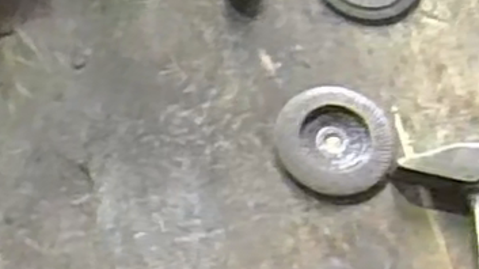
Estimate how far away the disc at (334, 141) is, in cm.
71.2
